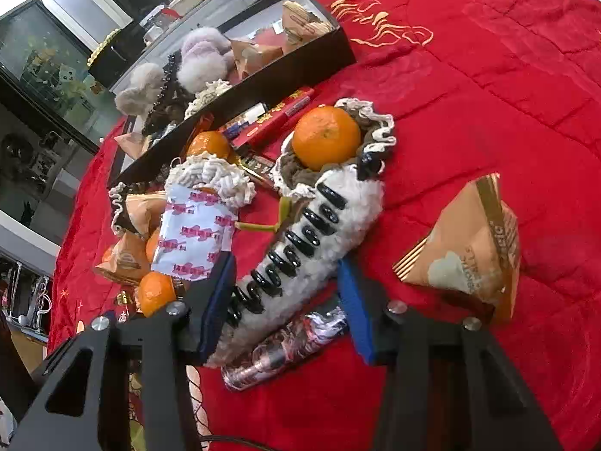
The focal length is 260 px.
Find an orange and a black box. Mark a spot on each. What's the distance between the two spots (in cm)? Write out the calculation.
Orange: at (326, 135), depth ≈ 13.5 cm
Black box: at (311, 63), depth ≈ 19.4 cm
Difference across the image ≈ 7.2 cm
Depth difference = 19.4 - 13.5 = 5.9 cm
Total distance = √(difference across the image² + depth difference²) = √(7.2² + 5.9²) = 9.3 cm
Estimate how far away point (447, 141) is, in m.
0.122
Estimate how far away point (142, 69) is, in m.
0.316
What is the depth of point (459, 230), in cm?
7.3
